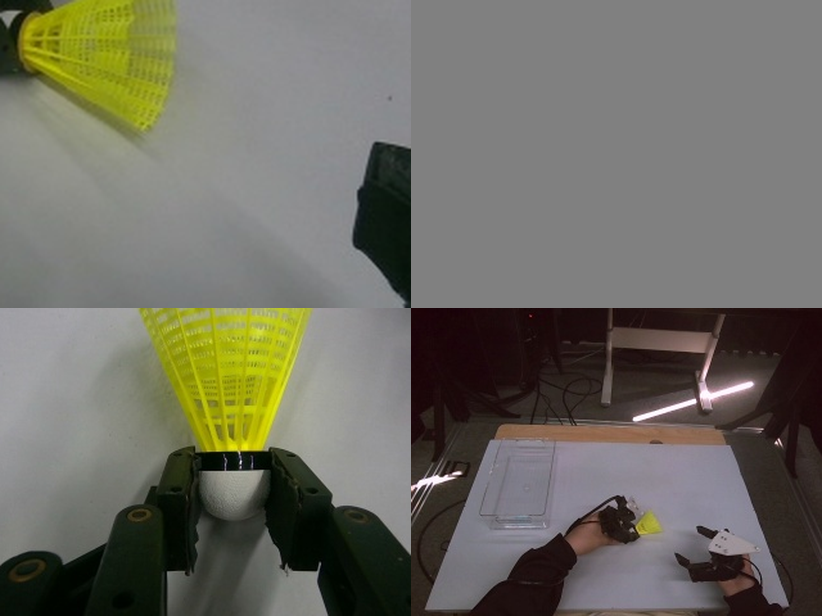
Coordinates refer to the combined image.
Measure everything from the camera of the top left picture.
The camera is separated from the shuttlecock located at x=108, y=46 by 0.176 metres.
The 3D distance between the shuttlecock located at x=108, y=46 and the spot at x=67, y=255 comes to 0.080 metres.
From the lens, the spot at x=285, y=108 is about 0.230 metres away.
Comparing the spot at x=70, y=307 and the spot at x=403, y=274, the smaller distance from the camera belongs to the spot at x=403, y=274.
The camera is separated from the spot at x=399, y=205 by 0.089 metres.
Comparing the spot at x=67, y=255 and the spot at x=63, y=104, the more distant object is the spot at x=63, y=104.
